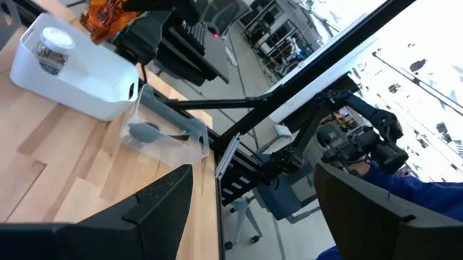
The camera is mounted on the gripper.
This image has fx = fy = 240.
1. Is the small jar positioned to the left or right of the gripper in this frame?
left
